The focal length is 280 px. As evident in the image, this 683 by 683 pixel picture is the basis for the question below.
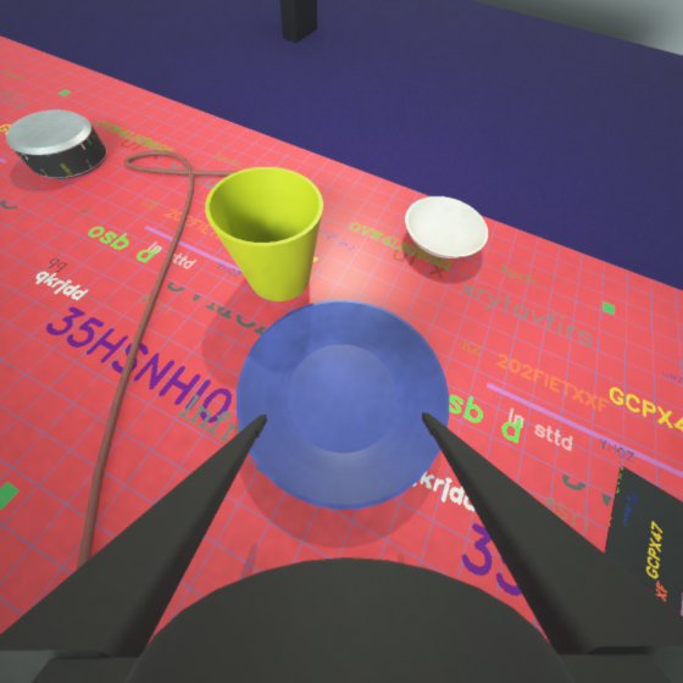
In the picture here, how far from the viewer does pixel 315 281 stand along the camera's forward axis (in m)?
0.294

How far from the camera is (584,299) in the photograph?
307 mm

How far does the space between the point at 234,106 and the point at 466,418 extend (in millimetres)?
2252

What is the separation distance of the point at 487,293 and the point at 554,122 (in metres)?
2.490

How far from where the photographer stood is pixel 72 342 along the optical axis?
0.248 m

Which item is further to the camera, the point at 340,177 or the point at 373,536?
the point at 340,177

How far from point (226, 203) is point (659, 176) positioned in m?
2.636

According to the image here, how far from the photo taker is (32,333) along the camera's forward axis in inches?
9.80

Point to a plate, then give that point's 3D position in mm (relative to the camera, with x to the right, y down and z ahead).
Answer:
(343, 404), at (2, 53, 235)

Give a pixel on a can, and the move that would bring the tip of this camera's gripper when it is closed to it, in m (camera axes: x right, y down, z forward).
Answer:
(56,144), offset (-0.316, -0.261, 0.148)

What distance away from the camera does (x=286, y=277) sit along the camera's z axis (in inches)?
9.51

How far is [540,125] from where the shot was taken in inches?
73.57

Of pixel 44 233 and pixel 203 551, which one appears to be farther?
pixel 44 233

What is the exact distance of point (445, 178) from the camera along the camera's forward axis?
154.8 centimetres

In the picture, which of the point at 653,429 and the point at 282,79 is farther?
the point at 282,79

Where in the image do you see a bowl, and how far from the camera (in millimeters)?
(445, 227), 337 millimeters

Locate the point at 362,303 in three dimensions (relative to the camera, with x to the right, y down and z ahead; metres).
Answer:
(0.020, -0.035, 0.257)

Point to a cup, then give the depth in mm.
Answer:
[268, 218], 269 mm

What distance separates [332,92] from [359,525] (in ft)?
8.087

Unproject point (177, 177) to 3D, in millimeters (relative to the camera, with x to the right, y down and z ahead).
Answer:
(-205, -205, 351)

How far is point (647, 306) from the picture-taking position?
0.308m

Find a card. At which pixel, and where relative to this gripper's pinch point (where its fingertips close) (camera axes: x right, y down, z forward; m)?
[648, 536], offset (0.227, 0.102, 0.047)
